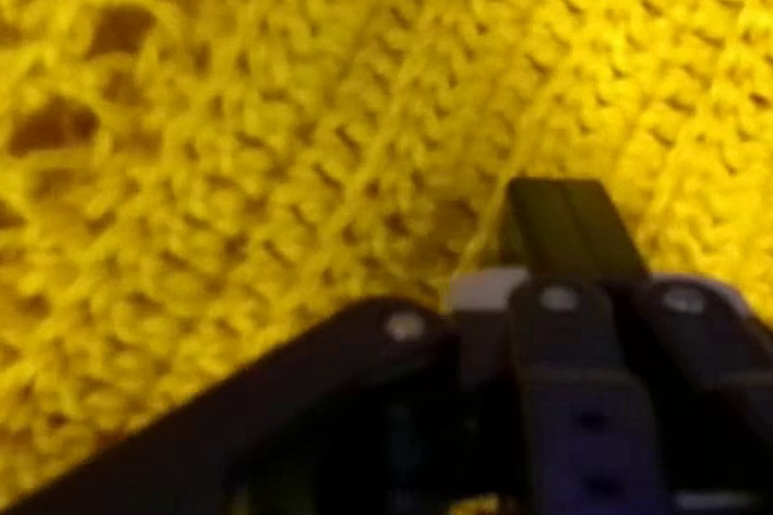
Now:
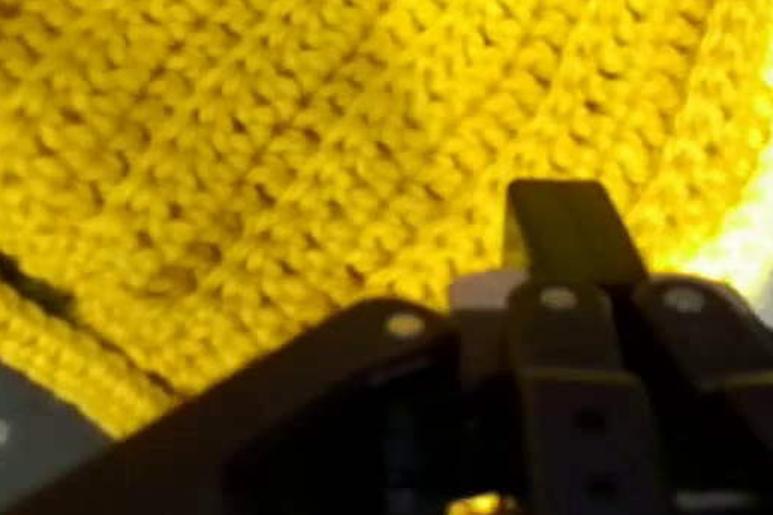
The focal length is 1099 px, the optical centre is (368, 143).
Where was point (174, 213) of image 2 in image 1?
out of view
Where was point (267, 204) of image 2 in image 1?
out of view
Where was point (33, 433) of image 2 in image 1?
out of view
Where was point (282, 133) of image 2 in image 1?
out of view
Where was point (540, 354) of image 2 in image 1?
on the gripper
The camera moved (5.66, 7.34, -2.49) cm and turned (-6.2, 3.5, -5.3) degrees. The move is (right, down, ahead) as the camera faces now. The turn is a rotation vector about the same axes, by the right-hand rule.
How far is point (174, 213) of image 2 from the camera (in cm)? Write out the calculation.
Same point in image 1: out of view, so can't triangulate
Estimated depth: about 19.1 cm
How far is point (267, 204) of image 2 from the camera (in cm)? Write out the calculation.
Same point in image 1: out of view, so can't triangulate
Estimated depth: about 19.4 cm
